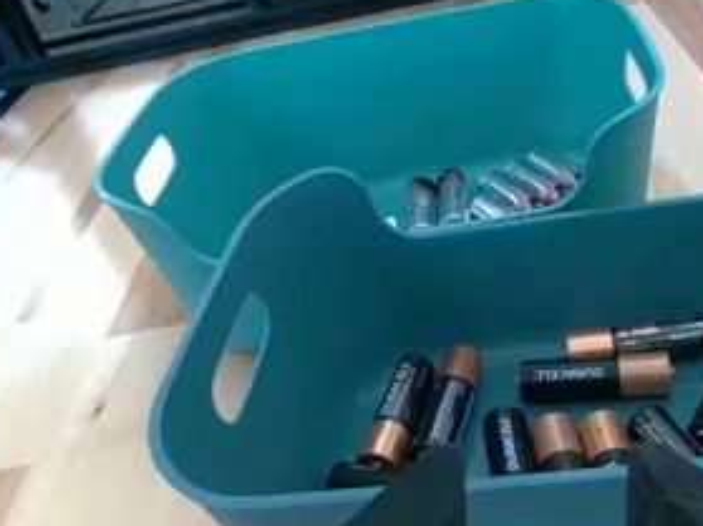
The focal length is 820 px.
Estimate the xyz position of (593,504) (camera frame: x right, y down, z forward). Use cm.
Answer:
(4.5, 4.5, 14.6)

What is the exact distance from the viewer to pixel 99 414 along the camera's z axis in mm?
329

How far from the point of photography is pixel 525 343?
0.950ft

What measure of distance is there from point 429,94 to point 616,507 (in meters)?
0.281

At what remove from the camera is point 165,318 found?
0.377m

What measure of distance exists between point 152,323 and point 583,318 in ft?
0.634

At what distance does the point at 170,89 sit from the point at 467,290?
17.8 cm

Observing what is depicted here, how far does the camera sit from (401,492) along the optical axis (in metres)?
0.088

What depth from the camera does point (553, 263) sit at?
276 mm

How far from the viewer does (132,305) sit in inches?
15.49

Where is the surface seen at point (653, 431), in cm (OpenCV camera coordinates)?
(8.8, 4.9, 22.7)

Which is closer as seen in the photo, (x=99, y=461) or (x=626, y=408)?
(x=626, y=408)

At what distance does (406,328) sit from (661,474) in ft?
0.685

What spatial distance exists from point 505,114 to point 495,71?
21 millimetres

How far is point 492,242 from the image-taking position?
0.908 ft

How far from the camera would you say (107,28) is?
30.49 inches

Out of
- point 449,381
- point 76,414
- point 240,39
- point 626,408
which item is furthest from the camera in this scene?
point 240,39

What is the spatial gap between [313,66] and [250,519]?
0.905ft

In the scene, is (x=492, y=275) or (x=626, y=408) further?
(x=492, y=275)

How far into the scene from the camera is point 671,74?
464mm

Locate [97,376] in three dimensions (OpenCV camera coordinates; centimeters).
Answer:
(-10.4, 4.8, 35.2)

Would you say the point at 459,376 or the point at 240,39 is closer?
the point at 459,376

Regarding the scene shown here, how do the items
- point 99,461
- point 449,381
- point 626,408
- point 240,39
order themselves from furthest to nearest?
point 240,39 → point 99,461 → point 449,381 → point 626,408
